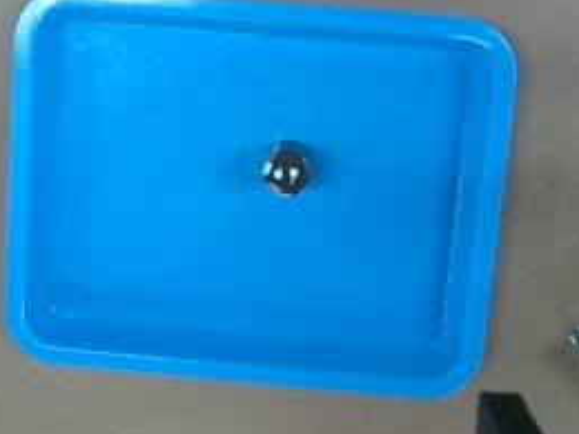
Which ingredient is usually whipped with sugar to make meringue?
Egg whites
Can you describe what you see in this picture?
A blue rectangular tray with rounded corners sits on a grey-brown surface, holding a small, shiny dark object, with a dark shape at the bottom edge and part of another small item at the right edge.
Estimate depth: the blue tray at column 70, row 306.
roughly 64cm
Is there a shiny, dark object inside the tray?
Yes, there is.
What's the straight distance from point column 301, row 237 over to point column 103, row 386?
roughly 19cm
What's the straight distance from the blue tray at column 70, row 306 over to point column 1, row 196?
roughly 9cm
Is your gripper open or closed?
I can't tell whether my gripper is open or closed, because only a dark shape at the bottom edge is in view.
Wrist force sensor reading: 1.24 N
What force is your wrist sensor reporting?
My wrist sensor is reporting a force of 1.24 N.
